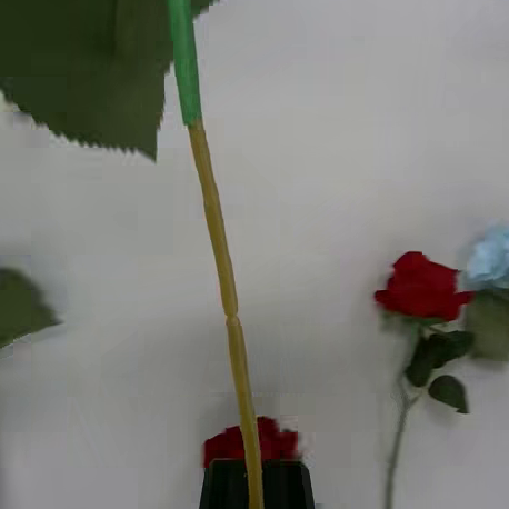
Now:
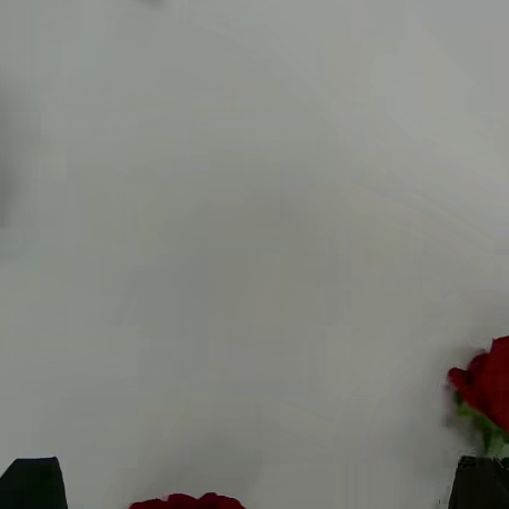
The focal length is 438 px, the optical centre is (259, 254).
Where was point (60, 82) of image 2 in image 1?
[63, 212]
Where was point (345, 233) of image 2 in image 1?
[273, 233]
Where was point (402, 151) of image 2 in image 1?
[292, 164]
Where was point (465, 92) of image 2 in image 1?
[321, 105]
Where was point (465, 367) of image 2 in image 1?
[384, 288]
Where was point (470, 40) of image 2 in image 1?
[313, 67]
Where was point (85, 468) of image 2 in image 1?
[170, 431]
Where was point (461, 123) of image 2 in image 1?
[326, 128]
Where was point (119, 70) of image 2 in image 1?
[94, 189]
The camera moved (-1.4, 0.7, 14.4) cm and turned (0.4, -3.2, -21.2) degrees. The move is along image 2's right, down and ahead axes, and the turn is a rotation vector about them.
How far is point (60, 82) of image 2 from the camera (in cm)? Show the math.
Same point in image 1: (63, 212)
Lens distortion: small
Without the rotation = (63, 212) rotated by (-0.4, 3.2, 21.2) degrees = (118, 154)
Disparity in y = 154 - 82 = 72 px
Pixels from centre = 154 - 254 = -100 px
Depth = (focal length * move down - pixels from centre * move ahead) / disparity = (438 * 0.7 - (-100) * 14.4) / 72 = (306.6 - (-1440)) / 72 = 1746.6 / 72 = 24.3 cm
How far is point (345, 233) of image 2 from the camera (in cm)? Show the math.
Same point in image 1: (273, 233)
Lens distortion: small
Without the rotation = (273, 233) rotated by (-0.4, 3.2, 21.2) degrees = (303, 247)
Disparity in x = 303 - 345 = -42 px
Pixels from centre = 303 - 259 = 44 px
Depth = (focal length * move right - pixels from centre * move ahead) / disparity = (438 * (-1.4) - 44 * 14.4) / (-42) = (-613.2 - 633.6) / (-42) = -1246.8 / (-42) = 29.7 cm
